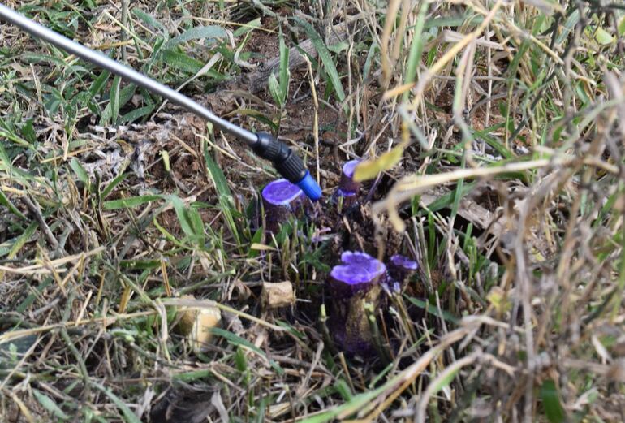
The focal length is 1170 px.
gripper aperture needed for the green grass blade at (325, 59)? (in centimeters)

1.0 centimeters

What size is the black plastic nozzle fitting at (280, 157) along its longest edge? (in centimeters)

4.8 centimeters

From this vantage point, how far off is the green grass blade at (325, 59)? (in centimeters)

103.1 centimeters

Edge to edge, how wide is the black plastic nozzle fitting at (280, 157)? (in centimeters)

1.8 centimeters

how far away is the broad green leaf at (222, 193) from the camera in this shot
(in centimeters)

94.8 centimeters

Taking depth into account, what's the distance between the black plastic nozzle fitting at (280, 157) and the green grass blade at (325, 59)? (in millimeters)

172 millimeters

